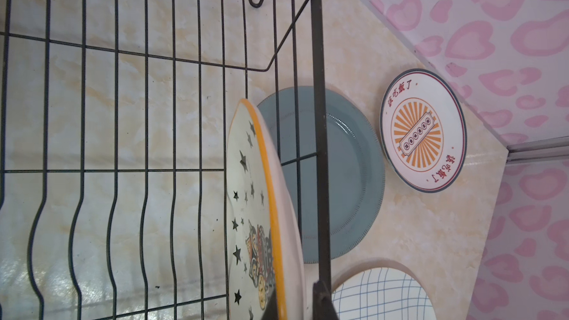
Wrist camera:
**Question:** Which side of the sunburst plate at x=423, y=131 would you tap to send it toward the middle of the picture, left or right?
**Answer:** Right.

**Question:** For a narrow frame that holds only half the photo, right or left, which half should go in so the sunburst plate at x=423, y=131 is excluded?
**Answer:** Left.

